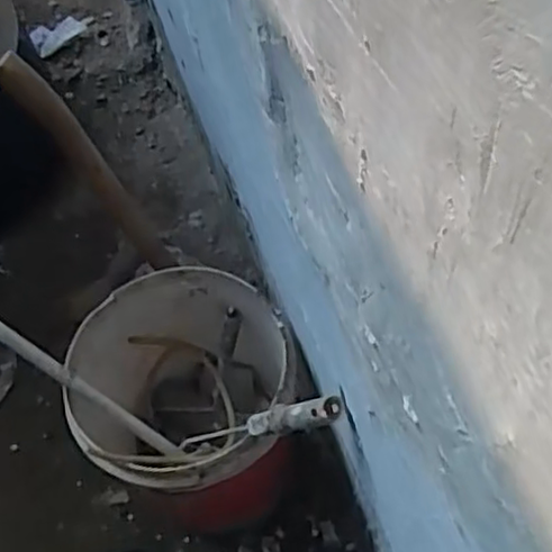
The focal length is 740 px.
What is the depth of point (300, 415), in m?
0.824
